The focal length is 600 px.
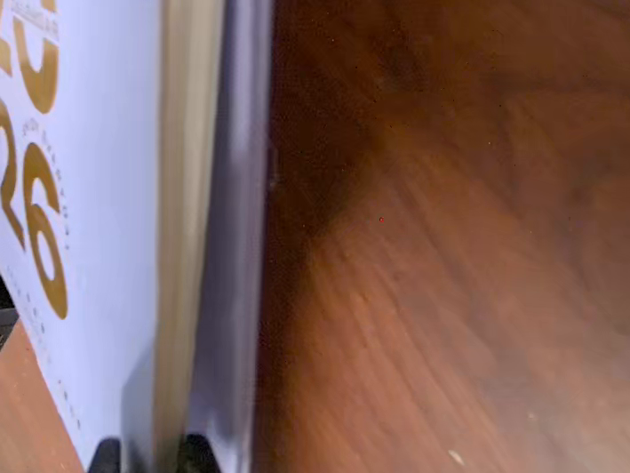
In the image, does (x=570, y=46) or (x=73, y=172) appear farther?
(x=73, y=172)

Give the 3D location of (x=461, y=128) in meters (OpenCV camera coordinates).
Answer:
(0.021, -0.016, 0.098)

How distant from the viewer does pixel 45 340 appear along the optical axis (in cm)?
14.1

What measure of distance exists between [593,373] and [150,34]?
0.078 meters

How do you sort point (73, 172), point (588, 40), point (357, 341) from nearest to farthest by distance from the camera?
point (588, 40) < point (73, 172) < point (357, 341)

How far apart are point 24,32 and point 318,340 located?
0.088m

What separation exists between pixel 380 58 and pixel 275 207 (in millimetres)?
40

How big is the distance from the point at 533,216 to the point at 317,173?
0.037m

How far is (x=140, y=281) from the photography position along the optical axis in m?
0.090

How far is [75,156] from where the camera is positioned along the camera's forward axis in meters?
0.104

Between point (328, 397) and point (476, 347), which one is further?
point (328, 397)

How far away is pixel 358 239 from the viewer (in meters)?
0.119

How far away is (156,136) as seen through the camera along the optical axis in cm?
7.8

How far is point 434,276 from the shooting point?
113mm

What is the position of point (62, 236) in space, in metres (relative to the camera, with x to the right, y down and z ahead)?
(-0.053, 0.001, 0.118)

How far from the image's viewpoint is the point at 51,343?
136mm

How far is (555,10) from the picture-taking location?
8.4cm

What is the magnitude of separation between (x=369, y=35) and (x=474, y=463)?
0.074 m

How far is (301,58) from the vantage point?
0.109 m

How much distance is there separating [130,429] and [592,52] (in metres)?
0.084

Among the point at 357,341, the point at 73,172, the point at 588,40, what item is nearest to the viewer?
the point at 588,40

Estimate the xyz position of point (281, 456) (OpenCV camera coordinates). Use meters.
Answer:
(-0.011, 0.050, 0.163)
